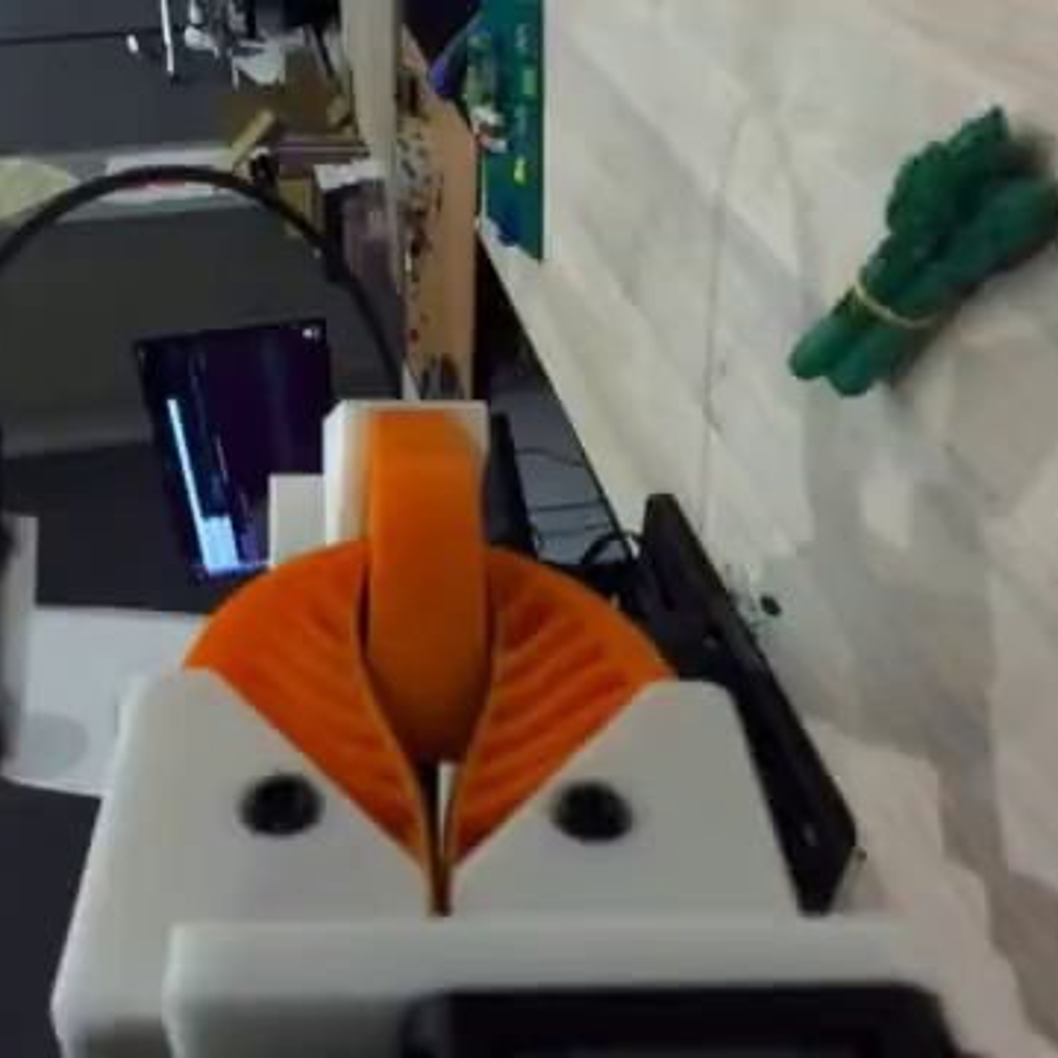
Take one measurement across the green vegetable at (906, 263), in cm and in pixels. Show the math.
Physical span ≈ 8.9 cm
Opposite edges: (789, 368), (1037, 148)
Span in pixels = √((1037 - 789)² + (368 - 148)²) = 332 px
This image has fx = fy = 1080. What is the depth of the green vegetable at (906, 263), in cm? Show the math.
Distance from the camera = focal length × physical span / span in pixels = 1080 × 8.9 / 332 = 29.0 cm
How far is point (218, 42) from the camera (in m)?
5.243
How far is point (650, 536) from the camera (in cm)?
53.7
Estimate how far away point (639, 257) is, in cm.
53.4
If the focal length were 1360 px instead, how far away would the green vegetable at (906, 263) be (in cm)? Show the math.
Distance from the camera = focal length × physical span / span in pixels = 1360 × 8.9 / 332 = 36.5 cm
